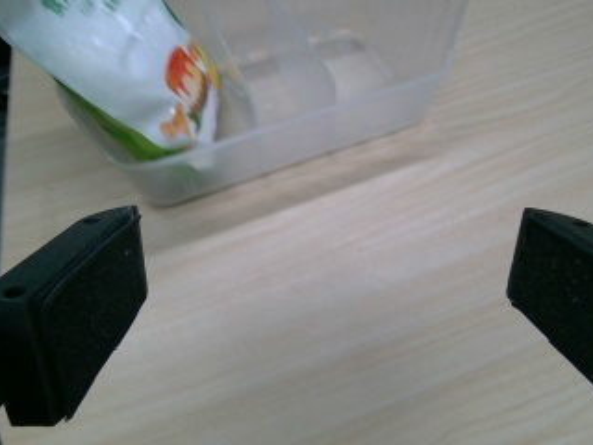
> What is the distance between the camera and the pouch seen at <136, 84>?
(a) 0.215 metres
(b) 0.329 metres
(a) 0.215 metres
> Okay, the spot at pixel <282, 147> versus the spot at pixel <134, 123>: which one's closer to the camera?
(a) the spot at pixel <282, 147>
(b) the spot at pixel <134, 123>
(b) the spot at pixel <134, 123>
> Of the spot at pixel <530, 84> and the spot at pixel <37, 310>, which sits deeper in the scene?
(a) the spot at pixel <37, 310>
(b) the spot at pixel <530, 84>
(b) the spot at pixel <530, 84>
